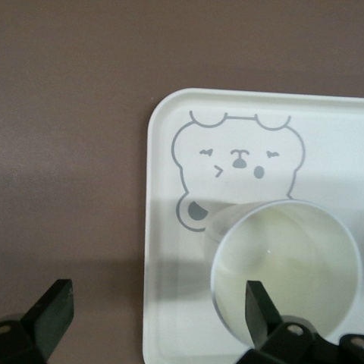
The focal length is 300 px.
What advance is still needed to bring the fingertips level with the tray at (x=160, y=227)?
Estimated 5.7cm.
